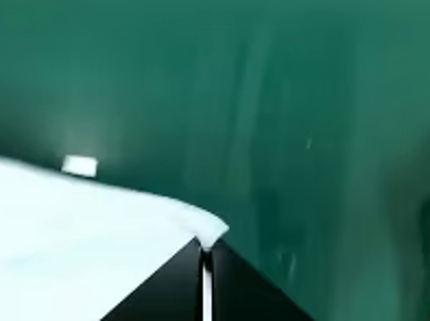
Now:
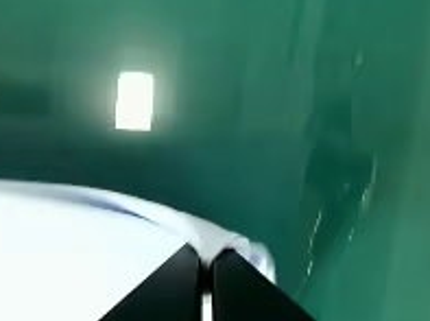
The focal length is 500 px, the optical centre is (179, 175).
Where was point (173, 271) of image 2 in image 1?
on the gripper
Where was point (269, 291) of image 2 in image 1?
on the gripper
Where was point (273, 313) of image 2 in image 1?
on the gripper
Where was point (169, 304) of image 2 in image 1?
on the gripper
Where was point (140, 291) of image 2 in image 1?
on the gripper
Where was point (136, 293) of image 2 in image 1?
on the gripper
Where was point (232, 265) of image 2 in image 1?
on the gripper
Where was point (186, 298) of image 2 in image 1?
on the gripper
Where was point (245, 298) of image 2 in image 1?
on the gripper
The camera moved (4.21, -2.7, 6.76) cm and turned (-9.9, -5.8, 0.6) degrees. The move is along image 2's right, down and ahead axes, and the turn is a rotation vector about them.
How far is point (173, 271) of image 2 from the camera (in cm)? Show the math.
In image 1: it moves with the camera, so can't triangulate
Depth by eye ≈ 13.5 cm
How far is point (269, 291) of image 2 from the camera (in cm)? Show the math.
In image 1: it moves with the camera, so can't triangulate
Depth by eye ≈ 12.1 cm
